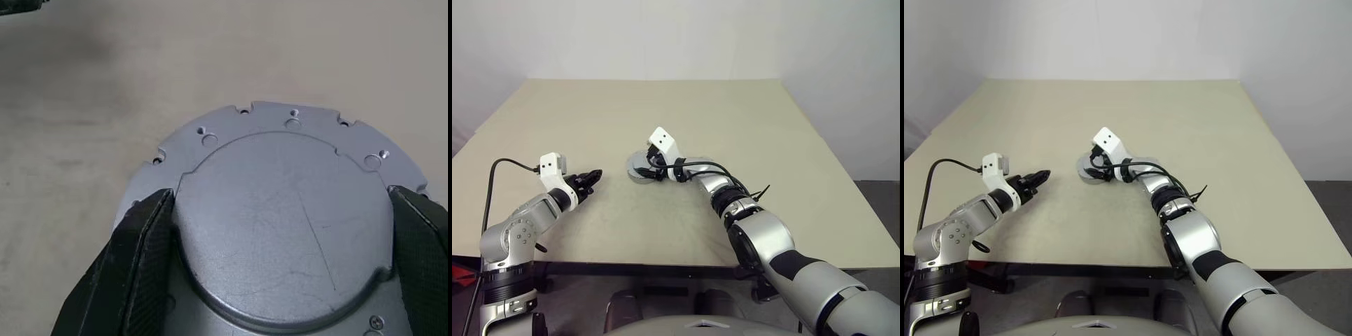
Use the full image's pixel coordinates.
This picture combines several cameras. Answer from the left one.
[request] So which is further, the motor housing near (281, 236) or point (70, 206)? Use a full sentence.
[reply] In terms of distance to the camera, between the motor housing near (281, 236) and point (70, 206) the larger belongs to point (70, 206).
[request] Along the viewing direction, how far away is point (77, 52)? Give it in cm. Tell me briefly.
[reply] The camera is separated from point (77, 52) by 18.0 centimeters.
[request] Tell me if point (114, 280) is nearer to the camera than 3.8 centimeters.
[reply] No.
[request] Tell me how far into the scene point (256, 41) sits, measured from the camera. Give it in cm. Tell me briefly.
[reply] Point (256, 41) is at a depth of 18.5 centimeters.
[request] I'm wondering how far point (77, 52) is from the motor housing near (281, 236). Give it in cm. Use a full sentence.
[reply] The actual distance between the motor housing near (281, 236) and point (77, 52) is close to 13.4 centimeters.
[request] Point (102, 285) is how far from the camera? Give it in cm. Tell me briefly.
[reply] The depth of point (102, 285) is 7.1 centimeters.
